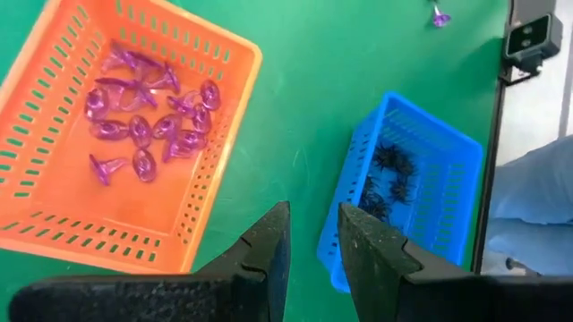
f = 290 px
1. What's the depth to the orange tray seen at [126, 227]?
20 centimetres.
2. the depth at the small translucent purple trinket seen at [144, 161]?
21 centimetres.
